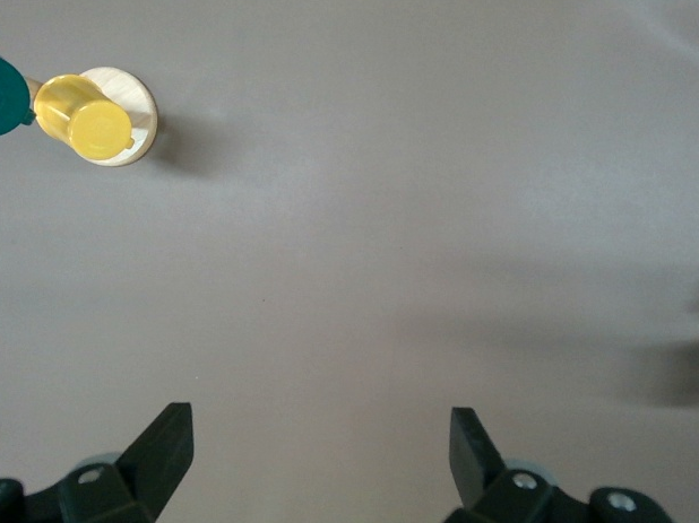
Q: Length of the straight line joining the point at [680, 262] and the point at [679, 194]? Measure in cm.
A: 9cm
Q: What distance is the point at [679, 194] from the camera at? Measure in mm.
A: 584mm
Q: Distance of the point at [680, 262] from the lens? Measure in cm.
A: 59cm
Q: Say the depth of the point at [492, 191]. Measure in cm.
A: 59cm
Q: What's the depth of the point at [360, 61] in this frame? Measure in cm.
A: 58cm
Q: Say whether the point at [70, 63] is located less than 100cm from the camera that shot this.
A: yes
